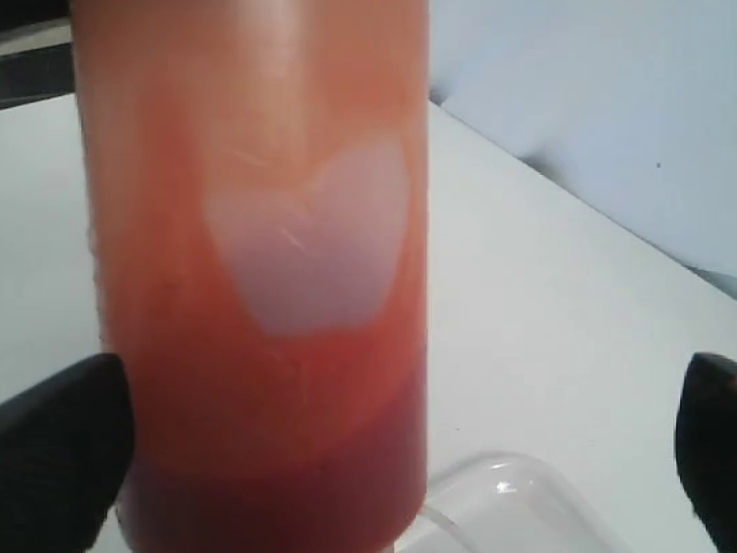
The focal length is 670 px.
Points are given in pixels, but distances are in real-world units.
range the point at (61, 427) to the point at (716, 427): 10.1 cm.
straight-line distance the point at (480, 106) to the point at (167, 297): 57.2 cm.
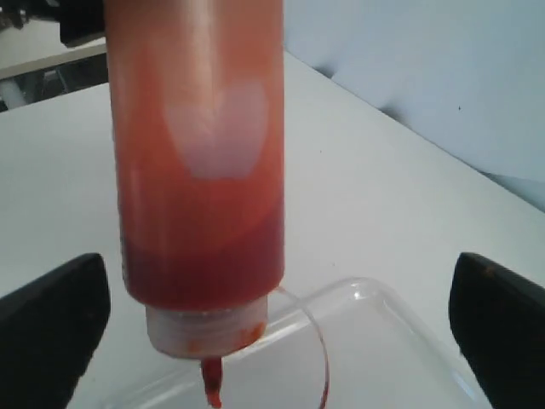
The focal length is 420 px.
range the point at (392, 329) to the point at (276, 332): 9.4 cm.
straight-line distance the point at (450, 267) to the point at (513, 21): 22.4 cm.
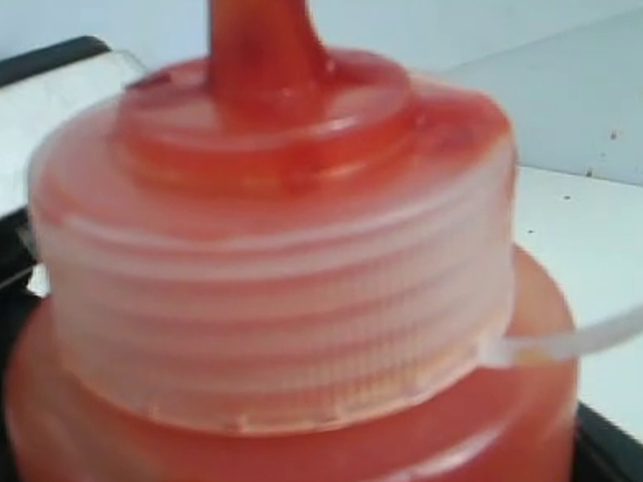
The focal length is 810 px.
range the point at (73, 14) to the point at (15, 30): 9.3 cm.
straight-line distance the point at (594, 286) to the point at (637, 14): 16.8 cm.
